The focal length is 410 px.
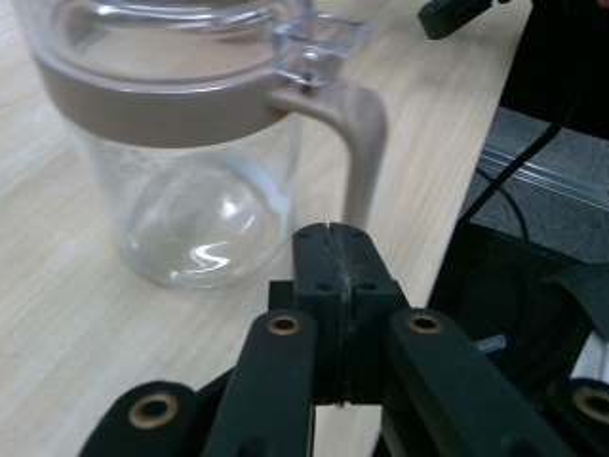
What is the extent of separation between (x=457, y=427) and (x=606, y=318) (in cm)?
29.1

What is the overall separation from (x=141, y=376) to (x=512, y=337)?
249 millimetres

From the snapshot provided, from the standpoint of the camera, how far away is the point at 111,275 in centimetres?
16.4

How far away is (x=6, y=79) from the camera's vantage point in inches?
8.99

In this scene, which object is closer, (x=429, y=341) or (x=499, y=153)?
(x=429, y=341)

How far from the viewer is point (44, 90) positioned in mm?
227

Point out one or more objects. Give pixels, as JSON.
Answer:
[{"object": "clear glass jug", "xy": [187, 143]}]

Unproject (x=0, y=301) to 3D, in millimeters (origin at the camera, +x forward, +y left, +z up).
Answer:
(152, 114, -28)

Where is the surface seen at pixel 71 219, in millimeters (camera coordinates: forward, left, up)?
(178, 102, 4)

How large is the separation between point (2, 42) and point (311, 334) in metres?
0.29

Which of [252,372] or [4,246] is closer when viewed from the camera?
[252,372]

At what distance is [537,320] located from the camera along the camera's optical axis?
29.5cm

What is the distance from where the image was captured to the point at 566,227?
1055 mm

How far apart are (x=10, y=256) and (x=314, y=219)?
0.422ft

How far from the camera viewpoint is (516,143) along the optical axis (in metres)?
1.24

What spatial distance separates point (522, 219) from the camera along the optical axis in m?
1.05

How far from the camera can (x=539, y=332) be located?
0.953ft
